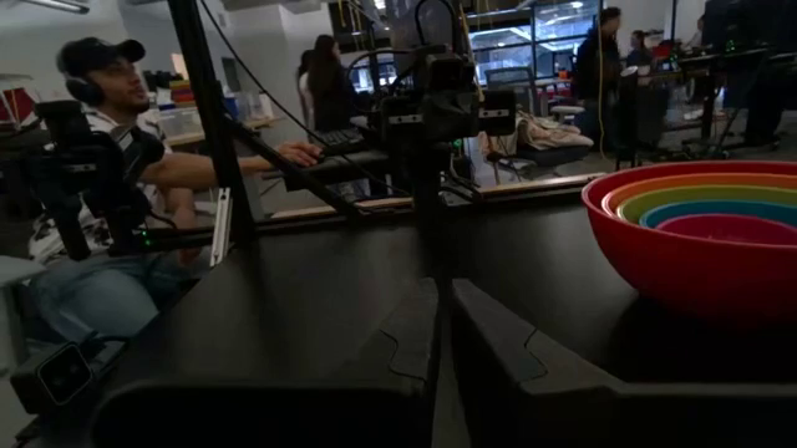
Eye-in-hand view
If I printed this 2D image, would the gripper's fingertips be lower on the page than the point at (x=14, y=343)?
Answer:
No
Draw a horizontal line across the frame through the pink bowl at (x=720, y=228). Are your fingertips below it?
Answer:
Yes
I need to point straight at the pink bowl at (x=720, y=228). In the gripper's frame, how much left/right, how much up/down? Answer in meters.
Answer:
Right 0.316 m, then down 0.092 m
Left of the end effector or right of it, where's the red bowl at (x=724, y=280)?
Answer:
Right
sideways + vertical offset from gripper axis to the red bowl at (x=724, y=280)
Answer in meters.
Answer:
Right 0.222 m, then down 0.083 m
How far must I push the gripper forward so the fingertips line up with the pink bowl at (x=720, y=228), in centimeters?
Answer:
29.0 cm
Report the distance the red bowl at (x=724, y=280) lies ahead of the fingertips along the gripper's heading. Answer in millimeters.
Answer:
162 mm
